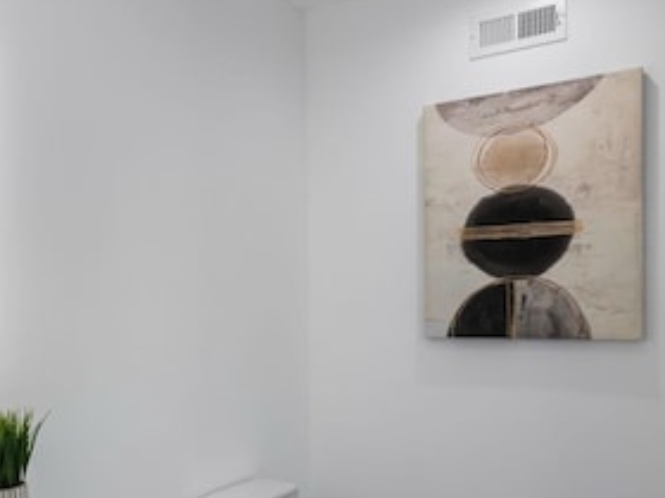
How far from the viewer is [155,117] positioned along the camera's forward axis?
6.77 ft

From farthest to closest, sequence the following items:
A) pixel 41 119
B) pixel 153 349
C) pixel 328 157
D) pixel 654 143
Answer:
pixel 328 157 → pixel 654 143 → pixel 153 349 → pixel 41 119

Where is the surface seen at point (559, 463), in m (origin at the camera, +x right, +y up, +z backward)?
(0.72, -0.70, -2.38)

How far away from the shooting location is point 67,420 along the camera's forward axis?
167cm

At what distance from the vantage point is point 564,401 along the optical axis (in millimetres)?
2381

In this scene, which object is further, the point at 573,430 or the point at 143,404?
the point at 573,430

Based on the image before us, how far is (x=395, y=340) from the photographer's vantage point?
2641 mm

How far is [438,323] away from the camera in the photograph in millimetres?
2546

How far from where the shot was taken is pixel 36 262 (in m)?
1.63

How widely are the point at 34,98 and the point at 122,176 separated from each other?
334mm

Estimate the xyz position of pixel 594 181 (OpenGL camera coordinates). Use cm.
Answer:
(79, 20, -236)

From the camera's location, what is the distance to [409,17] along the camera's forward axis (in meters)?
2.71

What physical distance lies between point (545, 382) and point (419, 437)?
48cm

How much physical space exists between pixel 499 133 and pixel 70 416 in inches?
64.8

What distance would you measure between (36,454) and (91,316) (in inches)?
14.8

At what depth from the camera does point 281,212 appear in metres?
2.67

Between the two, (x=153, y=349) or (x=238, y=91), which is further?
(x=238, y=91)

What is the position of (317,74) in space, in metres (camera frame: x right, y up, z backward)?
(-0.08, 0.68, -2.87)

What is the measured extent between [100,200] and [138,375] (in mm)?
498

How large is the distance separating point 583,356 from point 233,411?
1129 millimetres

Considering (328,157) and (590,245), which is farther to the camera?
(328,157)

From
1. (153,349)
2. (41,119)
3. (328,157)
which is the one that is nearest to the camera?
(41,119)

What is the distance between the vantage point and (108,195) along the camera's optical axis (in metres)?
1.86
